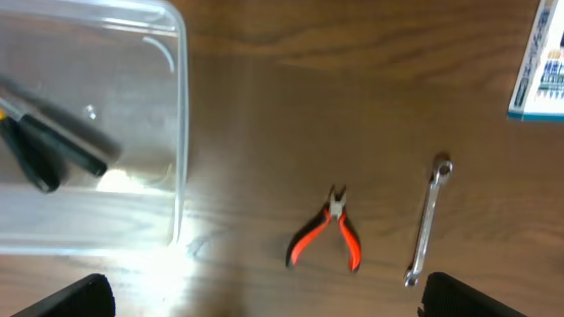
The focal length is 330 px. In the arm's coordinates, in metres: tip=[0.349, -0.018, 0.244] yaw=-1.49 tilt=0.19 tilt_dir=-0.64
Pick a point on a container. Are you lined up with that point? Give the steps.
Container: pixel (82, 57)
Spot straight below the gripper: (232, 142)
Error right in the picture ≈ -0.134 m
Error up in the picture ≈ 0.082 m
Picture right, in the arm's axes = (cos(yaw), sin(yaw)) = (cos(-1.49), sin(-1.49)) = (0.081, -0.997)
Picture up, in the arm's axes = (-sin(yaw), cos(yaw)) = (0.997, 0.081)
Move = error right × picture right + error up × picture up = -0.134 × (0.081, -0.997) + 0.082 × (0.997, 0.081) = (0.071, 0.140) m
Target = tip + move = (0.349, -0.018) + (0.071, 0.140) = (0.420, 0.122) m
Distance to move = √(0.071² + 0.140²) = 0.157 m
Lined up (within 0.02 m)? 0.157 ≥ 0.02, so no
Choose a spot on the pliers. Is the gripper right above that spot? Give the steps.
Pliers: pixel (333, 209)
Spot straight below the gripper: (232, 142)
Error right in the picture ≈ 0.107 m
Error up in the picture ≈ -0.075 m
Picture right, in the arm's axes = (cos(yaw), sin(yaw)) = (cos(-1.49), sin(-1.49)) = (0.081, -0.997)
Picture up, in the arm's axes = (-sin(yaw), cos(yaw)) = (0.997, 0.081)
Move = error right × picture right + error up × picture up = 0.107 × (0.081, -0.997) + (-0.075) × (0.997, 0.081) = (-0.066, -0.113) m
Target = tip + move = (0.349, -0.018) + (-0.066, -0.113) = (0.283, -0.131) m
Distance to move = √((-0.066)² + (-0.113)²) = 0.131 m
Lined up (within 0.02 m)? 0.131 ≥ 0.02, so no
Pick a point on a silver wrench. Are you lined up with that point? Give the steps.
Silver wrench: pixel (442, 171)
Spot straight below the gripper: (232, 142)
Error right in the picture ≈ 0.232 m
Error up in the picture ≈ -0.036 m
Picture right, in the arm's axes = (cos(yaw), sin(yaw)) = (cos(-1.49), sin(-1.49)) = (0.081, -0.997)
Picture up, in the arm's axes = (-sin(yaw), cos(yaw)) = (0.997, 0.081)
Move = error right × picture right + error up × picture up = 0.232 × (0.081, -0.997) + (-0.036) × (0.997, 0.081) = (-0.017, -0.234) m
Target = tip + move = (0.349, -0.018) + (-0.017, -0.234) = (0.332, -0.252) m
Distance to move = √((-0.017)² + (-0.234)²) = 0.235 m
Lined up (within 0.02 m)? 0.235 ≥ 0.02, so no
